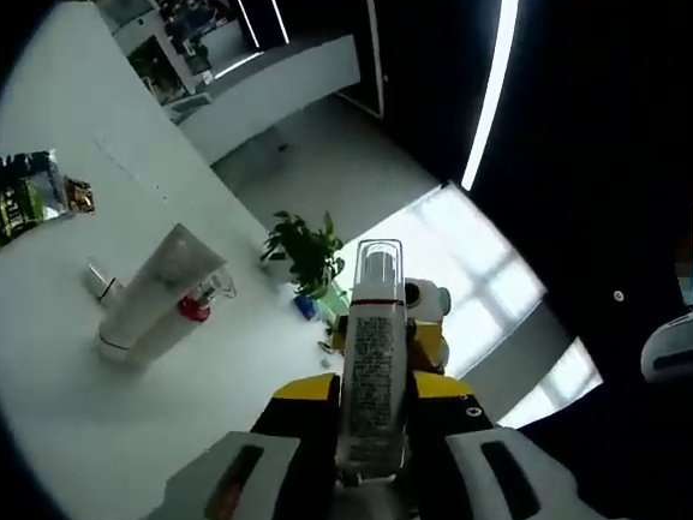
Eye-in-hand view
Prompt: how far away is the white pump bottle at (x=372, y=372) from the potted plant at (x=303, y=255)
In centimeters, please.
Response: About 91.9 centimeters

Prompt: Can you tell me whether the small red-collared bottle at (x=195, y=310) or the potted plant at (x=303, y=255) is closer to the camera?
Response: The small red-collared bottle

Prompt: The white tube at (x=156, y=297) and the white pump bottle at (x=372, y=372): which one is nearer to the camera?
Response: The white pump bottle

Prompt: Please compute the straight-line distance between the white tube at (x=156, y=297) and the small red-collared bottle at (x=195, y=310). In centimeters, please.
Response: About 4.5 centimeters

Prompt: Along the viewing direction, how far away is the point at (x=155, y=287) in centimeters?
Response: About 15.8 centimeters

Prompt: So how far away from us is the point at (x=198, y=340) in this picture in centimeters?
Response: About 35.6 centimeters

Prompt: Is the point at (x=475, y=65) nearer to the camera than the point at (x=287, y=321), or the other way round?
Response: The point at (x=287, y=321)

